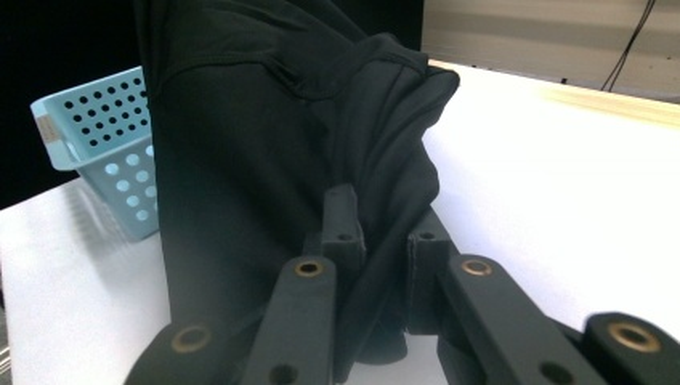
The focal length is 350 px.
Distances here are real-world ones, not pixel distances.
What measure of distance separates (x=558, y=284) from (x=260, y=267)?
183 mm

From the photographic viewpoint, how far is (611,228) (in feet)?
0.783

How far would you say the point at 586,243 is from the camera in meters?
0.232

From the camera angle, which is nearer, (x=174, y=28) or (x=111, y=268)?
(x=174, y=28)

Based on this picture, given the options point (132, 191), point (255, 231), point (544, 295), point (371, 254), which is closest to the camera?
point (371, 254)

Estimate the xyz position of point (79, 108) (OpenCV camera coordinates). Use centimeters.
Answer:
(-29.2, -9.4, 38.8)

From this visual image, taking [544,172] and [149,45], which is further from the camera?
[544,172]

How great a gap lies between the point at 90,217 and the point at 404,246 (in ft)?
1.163

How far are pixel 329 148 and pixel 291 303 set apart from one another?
9.3 centimetres

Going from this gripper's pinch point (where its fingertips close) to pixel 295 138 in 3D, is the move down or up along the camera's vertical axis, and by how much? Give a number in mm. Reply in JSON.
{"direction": "up", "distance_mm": 30}

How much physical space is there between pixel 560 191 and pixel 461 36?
132.2cm

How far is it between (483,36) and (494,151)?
1239mm

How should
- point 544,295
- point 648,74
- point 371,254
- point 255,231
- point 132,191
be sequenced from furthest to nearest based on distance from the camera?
point 648,74 → point 132,191 → point 544,295 → point 255,231 → point 371,254

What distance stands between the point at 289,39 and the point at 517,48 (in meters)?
1.399

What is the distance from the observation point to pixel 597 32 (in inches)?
44.34

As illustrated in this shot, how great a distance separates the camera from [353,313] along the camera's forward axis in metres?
0.085

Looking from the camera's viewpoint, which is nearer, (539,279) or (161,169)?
(161,169)

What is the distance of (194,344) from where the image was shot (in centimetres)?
5.8

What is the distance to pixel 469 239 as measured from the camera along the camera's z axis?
0.817ft

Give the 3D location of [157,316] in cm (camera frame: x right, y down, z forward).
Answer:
(-12.3, 8.5, 23.5)

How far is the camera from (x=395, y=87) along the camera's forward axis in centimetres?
13.9

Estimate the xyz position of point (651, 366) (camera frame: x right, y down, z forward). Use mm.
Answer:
(44, 25, 49)

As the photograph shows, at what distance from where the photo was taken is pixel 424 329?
3.26 inches

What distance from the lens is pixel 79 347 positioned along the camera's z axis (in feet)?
0.738

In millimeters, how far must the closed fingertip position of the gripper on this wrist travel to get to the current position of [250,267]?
59

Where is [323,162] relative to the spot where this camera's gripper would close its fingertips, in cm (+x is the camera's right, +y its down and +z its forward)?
(-1.6, -1.9, 3.5)

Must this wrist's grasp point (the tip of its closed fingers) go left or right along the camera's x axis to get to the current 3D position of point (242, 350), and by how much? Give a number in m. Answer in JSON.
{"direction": "left", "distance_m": 0.026}
